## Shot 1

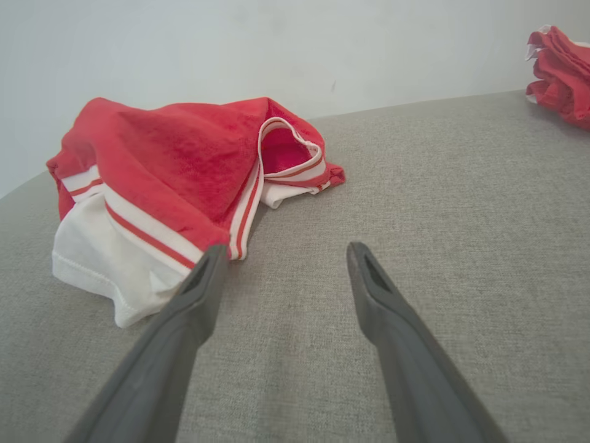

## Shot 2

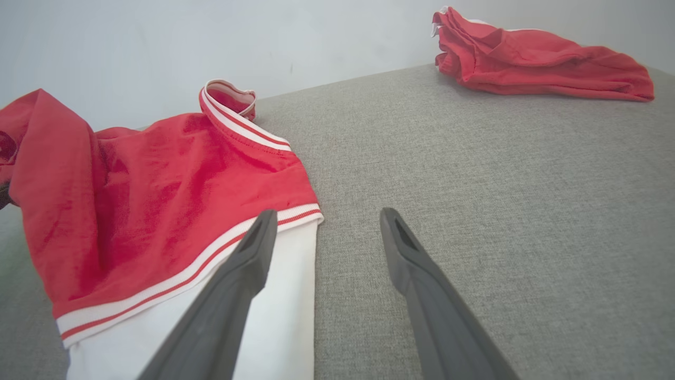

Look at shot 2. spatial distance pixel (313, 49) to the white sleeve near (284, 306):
50.6 cm
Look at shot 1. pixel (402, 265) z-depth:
17.0 cm
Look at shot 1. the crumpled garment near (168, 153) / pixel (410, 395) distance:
17.3 cm
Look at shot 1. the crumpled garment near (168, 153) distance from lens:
17.8 cm
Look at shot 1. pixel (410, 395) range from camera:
5.9 cm
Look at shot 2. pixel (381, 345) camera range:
11.5 cm
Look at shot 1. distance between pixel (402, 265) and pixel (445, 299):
3.0 cm
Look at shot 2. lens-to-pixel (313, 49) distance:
48.8 cm
